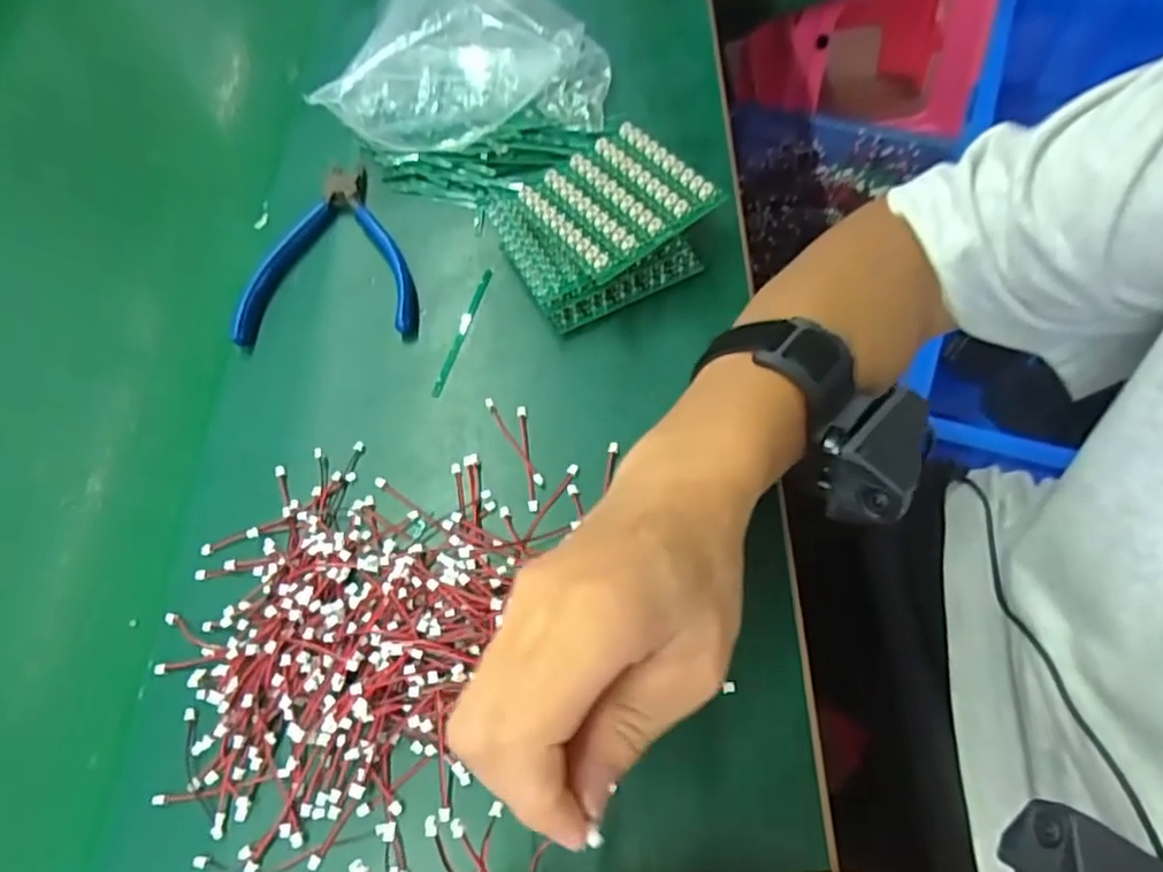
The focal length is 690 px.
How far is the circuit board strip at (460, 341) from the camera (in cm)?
38.5
